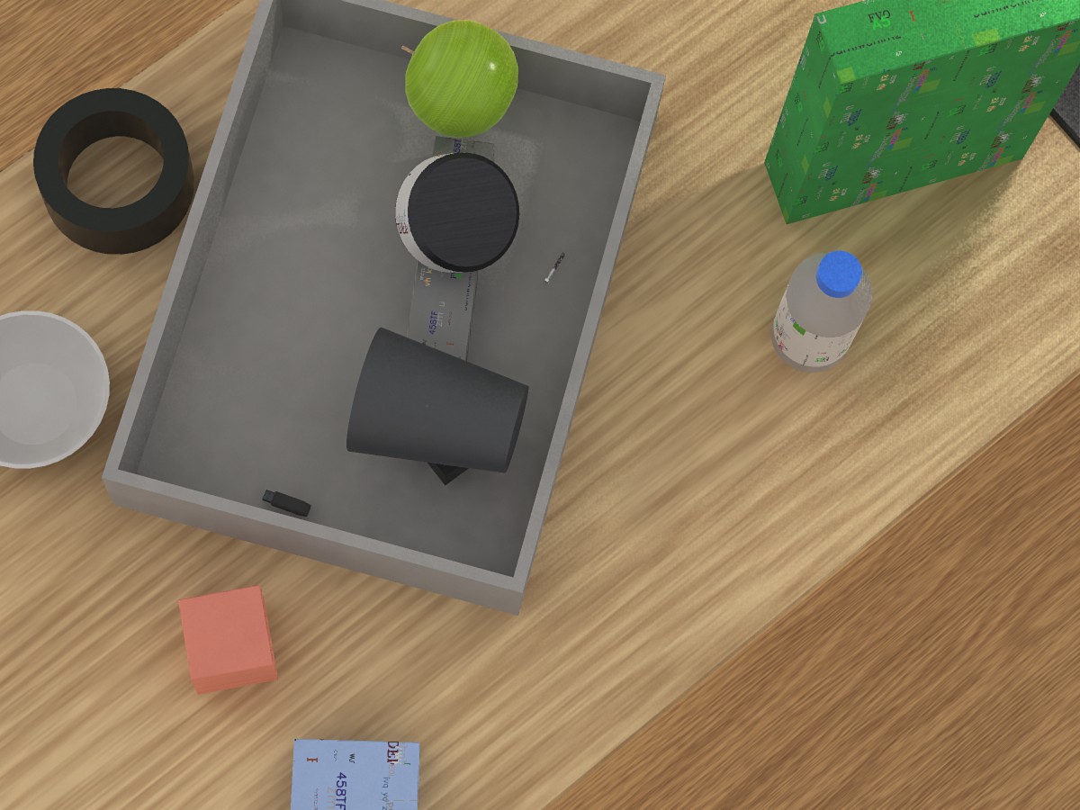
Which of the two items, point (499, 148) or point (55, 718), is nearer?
point (55, 718)

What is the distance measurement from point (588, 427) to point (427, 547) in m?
0.148

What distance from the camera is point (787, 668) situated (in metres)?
2.472

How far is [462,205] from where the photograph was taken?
179.8 centimetres

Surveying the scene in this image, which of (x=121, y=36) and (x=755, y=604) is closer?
(x=755, y=604)

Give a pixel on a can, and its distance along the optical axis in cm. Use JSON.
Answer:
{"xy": [457, 212], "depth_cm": 179.7}

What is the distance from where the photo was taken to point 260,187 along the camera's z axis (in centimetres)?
189.0

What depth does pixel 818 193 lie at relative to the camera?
6.093 feet

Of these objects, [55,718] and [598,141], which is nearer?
[55,718]

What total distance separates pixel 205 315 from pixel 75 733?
1.043 feet

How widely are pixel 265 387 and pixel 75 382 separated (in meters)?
0.137

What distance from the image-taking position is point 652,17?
194.8 cm

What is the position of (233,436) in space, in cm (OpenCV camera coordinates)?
(-22.1, 2.3, 183.4)

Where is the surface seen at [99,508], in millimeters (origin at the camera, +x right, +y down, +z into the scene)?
(-315, 74, 1817)

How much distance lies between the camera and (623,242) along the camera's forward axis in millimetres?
1894

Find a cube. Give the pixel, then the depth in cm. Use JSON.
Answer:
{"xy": [228, 639], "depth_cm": 173.7}

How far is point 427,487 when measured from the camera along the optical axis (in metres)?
1.830

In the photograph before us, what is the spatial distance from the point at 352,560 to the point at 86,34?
3.401ft

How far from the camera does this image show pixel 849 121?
5.670ft
